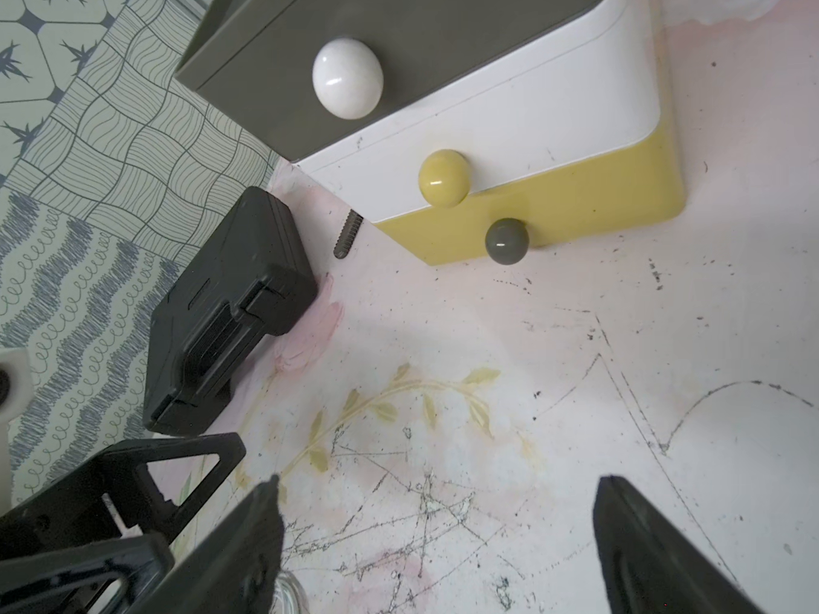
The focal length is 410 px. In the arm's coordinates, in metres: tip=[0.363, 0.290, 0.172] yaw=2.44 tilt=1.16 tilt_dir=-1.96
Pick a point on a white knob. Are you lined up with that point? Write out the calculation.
White knob: at (346, 69)
Going straight down, the gripper lands at: (621, 534)
Offset right in the image ≈ -0.020 m
Offset up in the image ≈ 0.136 m
Image right, in the arm's axes = (cos(yaw), sin(yaw)) = (cos(2.44), sin(2.44)) = (-0.764, 0.645)
Image up, in the arm's axes = (-sin(yaw), cos(yaw)) = (-0.645, -0.764)
Move = offset right * image right + offset up * image up = -0.020 * (-0.764, 0.645) + 0.136 * (-0.645, -0.764) = (-0.072, -0.117) m
New position = tip + move = (0.363, 0.290) + (-0.072, -0.117) = (0.291, 0.173) m
Length of the move = sqrt((-0.072)^2 + (-0.117)^2) = 0.137 m
Lined up (within 0.02 m)? 0.137 >= 0.02, so no
